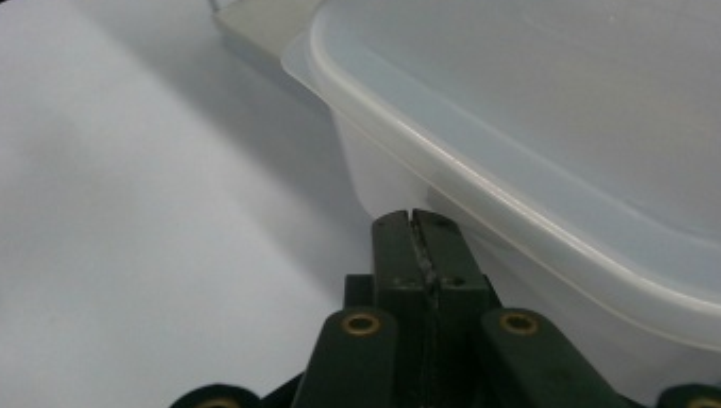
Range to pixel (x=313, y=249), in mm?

173 millimetres

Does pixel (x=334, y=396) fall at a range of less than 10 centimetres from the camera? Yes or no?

yes

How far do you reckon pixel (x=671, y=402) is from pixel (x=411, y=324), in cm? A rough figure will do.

4 centimetres

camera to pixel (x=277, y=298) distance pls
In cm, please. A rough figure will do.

16 centimetres

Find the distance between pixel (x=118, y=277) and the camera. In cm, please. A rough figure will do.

18 centimetres

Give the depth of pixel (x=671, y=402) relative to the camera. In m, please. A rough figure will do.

0.05 metres

